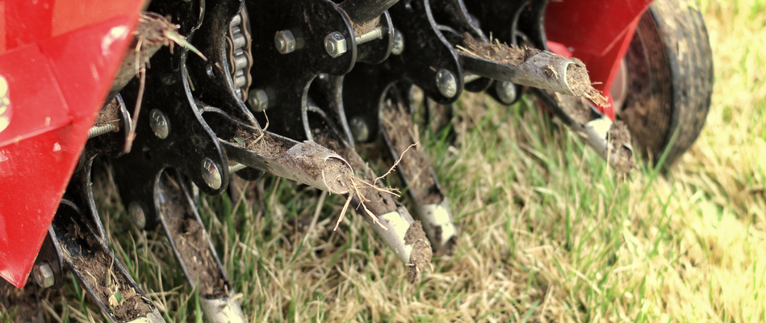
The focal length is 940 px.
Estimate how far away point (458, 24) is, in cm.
69.8
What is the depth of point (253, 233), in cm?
74.3
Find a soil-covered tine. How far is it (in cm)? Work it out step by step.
Position in the image: (376, 203)
Opposite edges: (308, 109), (424, 269)
Span in the image = √((424 − 308)² + (269 − 109)²) = 198 px
Physical span ≈ 12.5 cm
Distance from the camera = focal length × physical span ÷ span in the image = 940 × 12.5 ÷ 198 = 59.3 cm
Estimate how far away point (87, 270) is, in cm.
60.8
